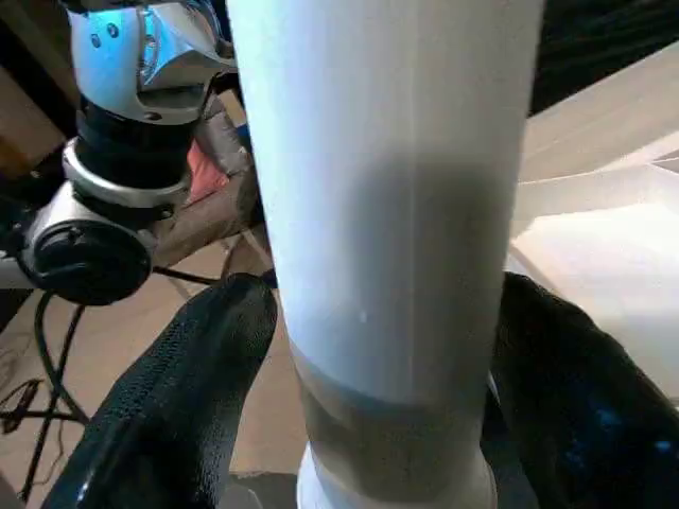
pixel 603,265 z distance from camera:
11.2 inches.
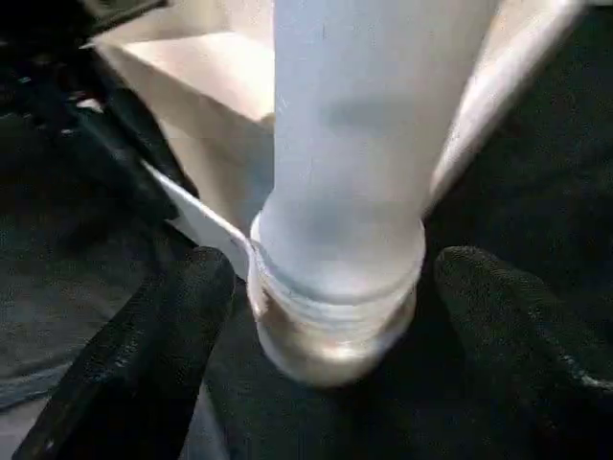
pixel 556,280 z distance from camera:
7.4 inches.
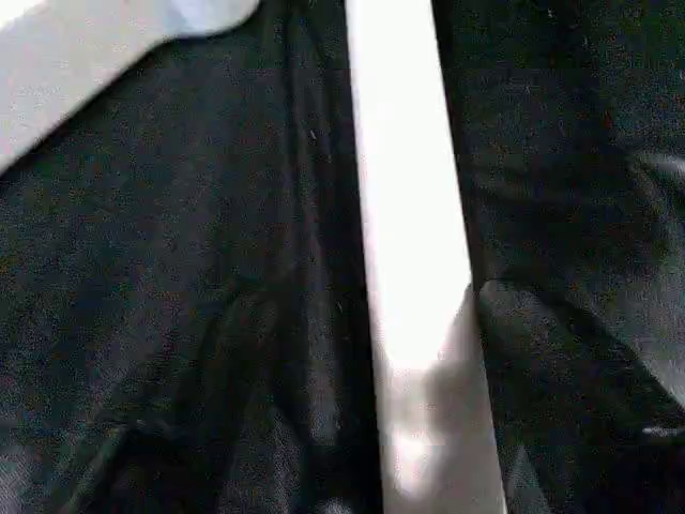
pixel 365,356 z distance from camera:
4.8 inches.
